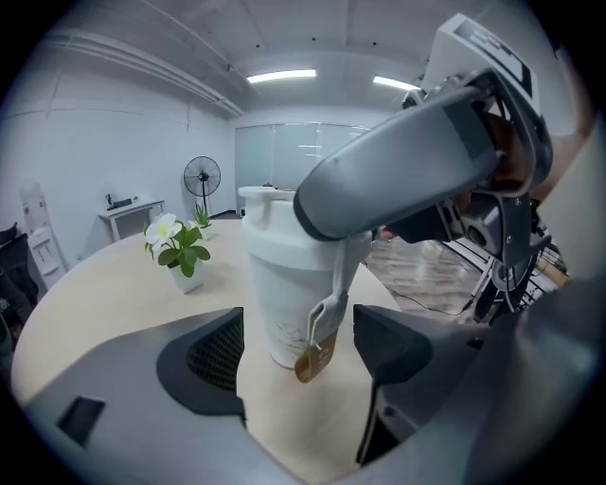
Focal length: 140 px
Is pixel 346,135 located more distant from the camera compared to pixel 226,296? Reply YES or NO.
YES
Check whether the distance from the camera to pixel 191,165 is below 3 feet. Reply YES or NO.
NO
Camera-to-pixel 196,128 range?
approximately 6.7 feet
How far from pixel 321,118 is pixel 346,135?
approximately 2.3 feet
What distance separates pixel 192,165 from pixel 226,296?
approximately 10.0 feet
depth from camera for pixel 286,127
approximately 9.4 feet
